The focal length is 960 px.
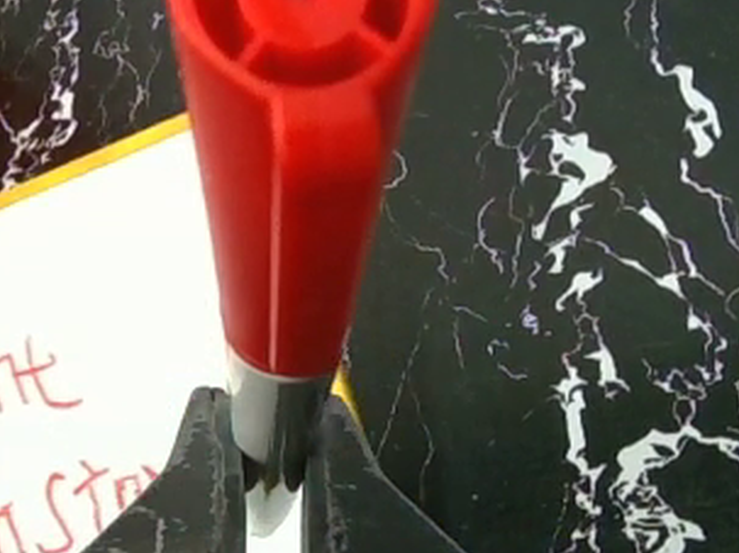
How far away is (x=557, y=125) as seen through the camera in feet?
1.47

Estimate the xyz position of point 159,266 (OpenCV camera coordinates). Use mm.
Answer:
(-74, -3, 331)

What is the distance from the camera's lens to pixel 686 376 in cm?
36.3

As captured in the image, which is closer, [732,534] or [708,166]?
[732,534]

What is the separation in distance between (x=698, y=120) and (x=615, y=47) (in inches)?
2.44

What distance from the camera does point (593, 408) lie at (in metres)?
0.37

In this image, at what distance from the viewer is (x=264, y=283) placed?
0.207 feet

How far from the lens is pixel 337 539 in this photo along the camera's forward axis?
0.295 feet

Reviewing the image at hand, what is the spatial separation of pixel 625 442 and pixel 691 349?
43mm

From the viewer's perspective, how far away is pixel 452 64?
49.7 cm

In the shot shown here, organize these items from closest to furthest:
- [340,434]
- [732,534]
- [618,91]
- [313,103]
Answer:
[313,103] < [340,434] < [732,534] < [618,91]

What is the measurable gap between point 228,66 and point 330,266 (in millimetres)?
18

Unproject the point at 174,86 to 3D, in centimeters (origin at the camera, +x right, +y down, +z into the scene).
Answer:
(-12.1, -11.8, 58.7)

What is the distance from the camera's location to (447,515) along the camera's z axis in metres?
0.37

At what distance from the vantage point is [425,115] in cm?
48.5

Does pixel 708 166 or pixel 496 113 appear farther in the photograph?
pixel 496 113

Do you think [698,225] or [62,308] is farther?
[698,225]

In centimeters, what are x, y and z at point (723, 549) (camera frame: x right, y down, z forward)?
(11.8, 9.2, 32.7)

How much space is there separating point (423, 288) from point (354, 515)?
338mm

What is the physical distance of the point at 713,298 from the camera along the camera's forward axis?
0.37 meters

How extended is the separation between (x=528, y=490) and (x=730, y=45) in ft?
0.71

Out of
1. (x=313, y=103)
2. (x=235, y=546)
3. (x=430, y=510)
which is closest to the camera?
(x=313, y=103)

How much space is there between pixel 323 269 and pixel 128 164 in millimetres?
281
